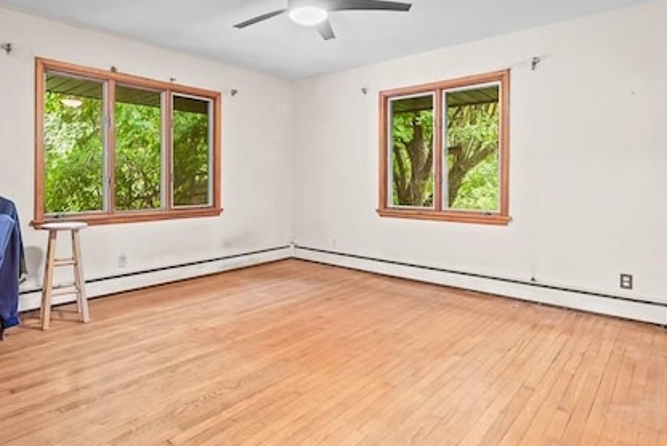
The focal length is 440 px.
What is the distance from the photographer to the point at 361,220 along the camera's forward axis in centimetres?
559

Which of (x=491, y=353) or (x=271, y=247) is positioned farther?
(x=271, y=247)

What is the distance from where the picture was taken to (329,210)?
5880 mm

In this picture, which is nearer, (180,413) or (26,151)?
(180,413)

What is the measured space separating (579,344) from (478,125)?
2.26m

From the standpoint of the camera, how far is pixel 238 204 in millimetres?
5467

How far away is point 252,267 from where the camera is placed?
5.64m

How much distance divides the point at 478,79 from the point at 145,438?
4218 millimetres

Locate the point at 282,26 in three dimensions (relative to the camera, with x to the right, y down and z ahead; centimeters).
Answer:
(-47, -180, 387)

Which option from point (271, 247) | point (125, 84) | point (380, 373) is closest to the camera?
point (380, 373)

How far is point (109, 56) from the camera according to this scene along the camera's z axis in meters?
3.89

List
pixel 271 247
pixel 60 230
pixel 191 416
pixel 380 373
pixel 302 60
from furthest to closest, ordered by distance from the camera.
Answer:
pixel 271 247
pixel 302 60
pixel 60 230
pixel 380 373
pixel 191 416

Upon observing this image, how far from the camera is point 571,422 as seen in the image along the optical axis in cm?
239

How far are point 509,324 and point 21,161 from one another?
417 cm

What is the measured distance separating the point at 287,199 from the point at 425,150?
2.03m

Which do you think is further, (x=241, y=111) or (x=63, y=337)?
(x=241, y=111)

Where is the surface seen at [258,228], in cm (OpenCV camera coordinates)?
(-100, 6, 578)

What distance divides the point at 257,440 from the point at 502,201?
11.2 ft

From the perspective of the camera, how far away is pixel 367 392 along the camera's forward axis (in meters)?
2.53

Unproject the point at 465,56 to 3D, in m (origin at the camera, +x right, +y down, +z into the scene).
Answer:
(1.32, -1.71, 4.63)

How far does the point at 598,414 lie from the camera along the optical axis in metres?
2.49

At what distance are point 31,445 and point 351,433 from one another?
138cm

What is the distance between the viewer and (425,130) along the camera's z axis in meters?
5.12
